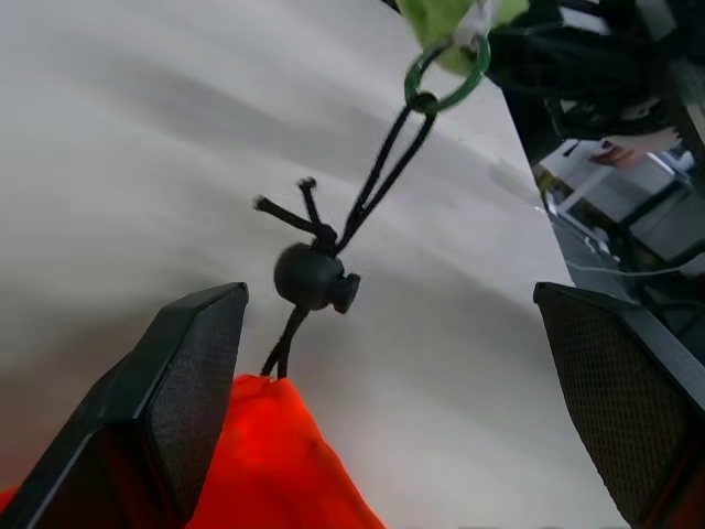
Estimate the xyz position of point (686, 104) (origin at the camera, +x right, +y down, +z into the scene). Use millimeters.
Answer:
(113, -55, 145)

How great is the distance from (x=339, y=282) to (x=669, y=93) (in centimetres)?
13.9

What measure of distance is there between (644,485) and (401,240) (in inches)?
5.59

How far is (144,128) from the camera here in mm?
155

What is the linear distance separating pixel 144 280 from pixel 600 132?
0.18 m

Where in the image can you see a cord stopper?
[314,278]

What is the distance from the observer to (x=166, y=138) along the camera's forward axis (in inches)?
6.21

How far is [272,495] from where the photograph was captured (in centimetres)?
9.2

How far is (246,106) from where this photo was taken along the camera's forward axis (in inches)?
7.94

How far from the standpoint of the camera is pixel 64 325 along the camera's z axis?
0.10 m

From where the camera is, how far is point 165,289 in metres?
0.12

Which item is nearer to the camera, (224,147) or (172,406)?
(172,406)

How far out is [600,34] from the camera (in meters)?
0.14

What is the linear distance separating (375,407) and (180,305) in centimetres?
7.2

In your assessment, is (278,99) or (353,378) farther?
(278,99)

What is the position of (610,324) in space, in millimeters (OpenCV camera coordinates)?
(46, 10, 76)

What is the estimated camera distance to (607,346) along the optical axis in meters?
0.08

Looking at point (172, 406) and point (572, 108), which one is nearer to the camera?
point (172, 406)
